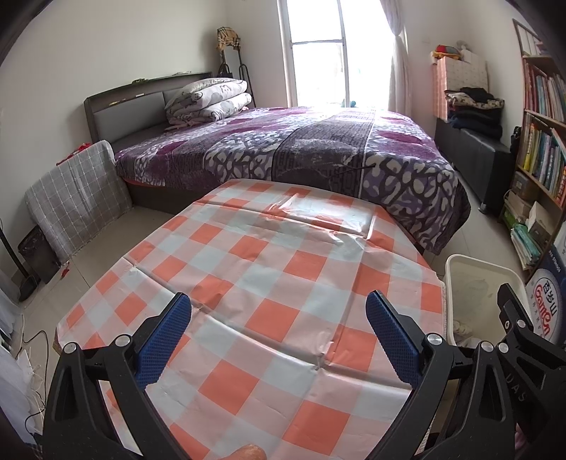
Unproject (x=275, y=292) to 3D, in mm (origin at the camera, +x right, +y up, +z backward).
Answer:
(-5, -86, -316)

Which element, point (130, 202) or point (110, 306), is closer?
point (110, 306)

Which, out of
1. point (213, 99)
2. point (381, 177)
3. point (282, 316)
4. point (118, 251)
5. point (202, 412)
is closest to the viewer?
point (202, 412)

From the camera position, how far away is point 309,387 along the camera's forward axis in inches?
7.81

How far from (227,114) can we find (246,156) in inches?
49.48

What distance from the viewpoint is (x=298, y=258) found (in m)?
0.368

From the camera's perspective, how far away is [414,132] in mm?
757

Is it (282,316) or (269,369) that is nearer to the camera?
(269,369)

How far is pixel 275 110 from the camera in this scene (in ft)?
5.358

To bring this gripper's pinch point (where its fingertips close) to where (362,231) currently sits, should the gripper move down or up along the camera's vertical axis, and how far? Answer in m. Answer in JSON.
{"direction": "up", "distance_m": 0.039}

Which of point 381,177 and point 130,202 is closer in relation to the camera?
point 381,177

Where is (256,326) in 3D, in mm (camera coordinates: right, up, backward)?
(-30, -122, -272)

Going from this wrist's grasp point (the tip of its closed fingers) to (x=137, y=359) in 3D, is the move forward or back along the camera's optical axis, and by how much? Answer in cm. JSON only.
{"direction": "back", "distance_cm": 7.2}

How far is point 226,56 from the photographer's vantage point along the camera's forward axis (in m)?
1.905

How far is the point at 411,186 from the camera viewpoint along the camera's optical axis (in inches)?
18.32

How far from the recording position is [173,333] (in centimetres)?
8.8

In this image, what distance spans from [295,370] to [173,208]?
3.377ft

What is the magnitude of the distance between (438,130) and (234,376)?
8.465ft

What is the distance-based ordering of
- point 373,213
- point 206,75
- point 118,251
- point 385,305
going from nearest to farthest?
point 385,305
point 373,213
point 118,251
point 206,75

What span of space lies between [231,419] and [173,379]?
9.1 cm

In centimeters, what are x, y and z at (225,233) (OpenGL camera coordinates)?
(-11.1, 0.2, -44.1)

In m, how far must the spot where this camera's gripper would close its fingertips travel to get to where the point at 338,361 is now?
0.163

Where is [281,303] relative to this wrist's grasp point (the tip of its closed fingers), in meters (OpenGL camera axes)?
(0.004, -0.063, -0.168)

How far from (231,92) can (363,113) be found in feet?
3.750

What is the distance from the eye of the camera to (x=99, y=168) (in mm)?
949

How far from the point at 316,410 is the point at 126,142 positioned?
195.5 cm

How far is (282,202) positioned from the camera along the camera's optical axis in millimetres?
503
